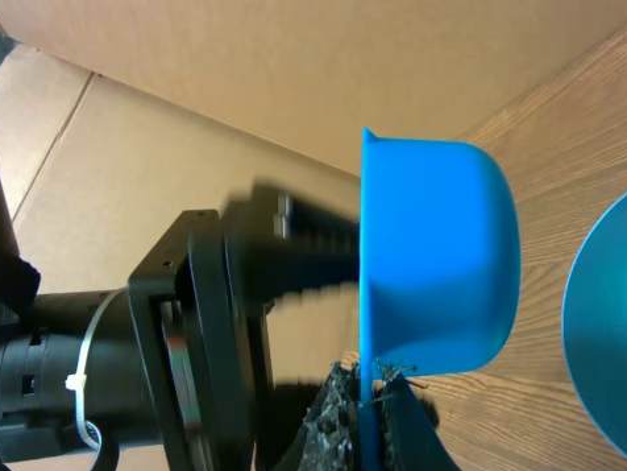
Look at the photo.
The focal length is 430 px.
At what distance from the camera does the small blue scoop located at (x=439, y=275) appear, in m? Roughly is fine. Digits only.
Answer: 0.10
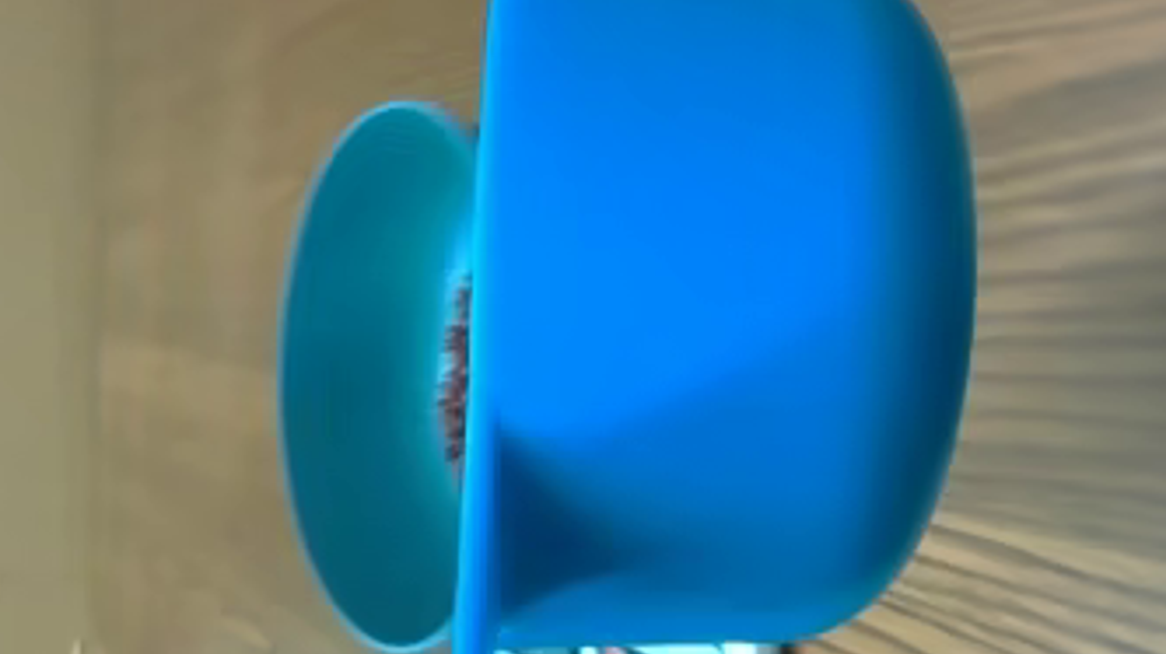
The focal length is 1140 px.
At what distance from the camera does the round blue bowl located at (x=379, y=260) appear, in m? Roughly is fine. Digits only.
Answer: 0.42
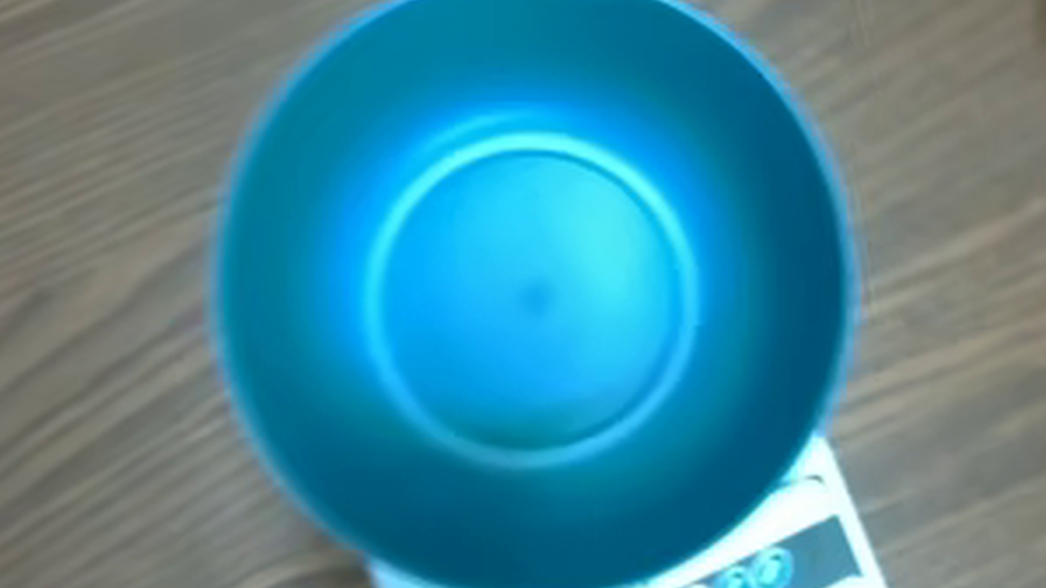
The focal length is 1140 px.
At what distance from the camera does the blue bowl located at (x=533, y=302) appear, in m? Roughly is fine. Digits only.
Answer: 0.37
